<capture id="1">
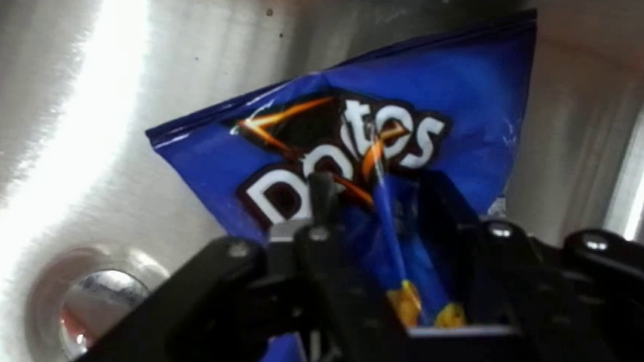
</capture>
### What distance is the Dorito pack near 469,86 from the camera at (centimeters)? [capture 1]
Close to 17.0 cm.

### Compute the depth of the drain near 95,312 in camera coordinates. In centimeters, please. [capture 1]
Maybe 22.3 cm.

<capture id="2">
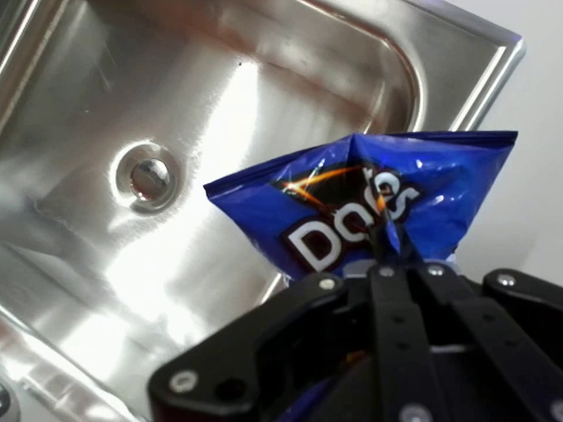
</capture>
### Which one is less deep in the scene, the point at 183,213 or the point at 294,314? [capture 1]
The point at 294,314 is in front.

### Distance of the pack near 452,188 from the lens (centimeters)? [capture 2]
15.1 cm, roughly.

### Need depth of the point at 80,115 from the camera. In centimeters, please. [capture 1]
Looks like 21.6 cm.

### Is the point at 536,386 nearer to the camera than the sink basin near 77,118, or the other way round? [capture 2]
It's the point at 536,386.

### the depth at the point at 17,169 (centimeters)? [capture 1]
Depth: 21.9 cm.

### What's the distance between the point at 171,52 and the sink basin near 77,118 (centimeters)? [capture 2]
Somewhere around 12.1 cm.

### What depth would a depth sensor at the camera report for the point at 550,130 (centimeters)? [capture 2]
23.5 cm or so.

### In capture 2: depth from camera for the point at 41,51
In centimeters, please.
The point at 41,51 sits about 44.8 cm away.

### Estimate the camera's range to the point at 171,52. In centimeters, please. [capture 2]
Looks like 42.0 cm.

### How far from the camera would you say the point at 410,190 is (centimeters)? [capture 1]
Maybe 16.8 cm.

